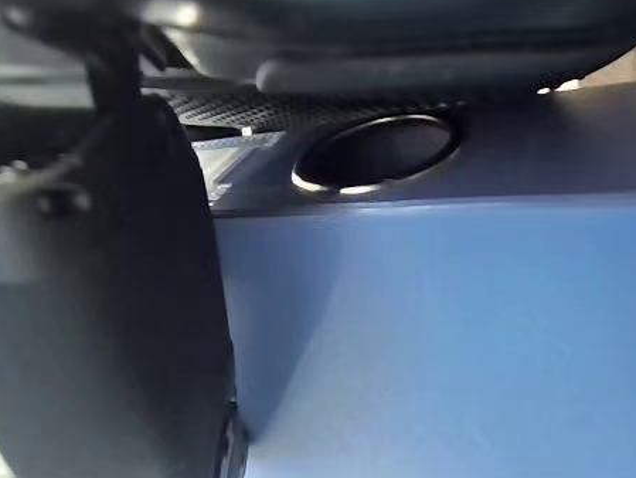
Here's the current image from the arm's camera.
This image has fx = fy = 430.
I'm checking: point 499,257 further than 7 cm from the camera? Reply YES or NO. NO.
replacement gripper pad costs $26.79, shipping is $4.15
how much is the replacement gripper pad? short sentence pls The replacement gripper pad costs $26.79.
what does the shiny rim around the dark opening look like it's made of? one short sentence It looks like metal, or a metallic finish.
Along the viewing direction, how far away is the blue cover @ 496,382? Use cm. 6.4
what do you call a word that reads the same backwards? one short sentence It's called a palindrome.
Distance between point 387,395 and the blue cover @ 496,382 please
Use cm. 1.7
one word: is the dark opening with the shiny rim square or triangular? Oval
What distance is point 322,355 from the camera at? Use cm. 6.9
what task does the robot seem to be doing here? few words unclear, gripper close to a large panel
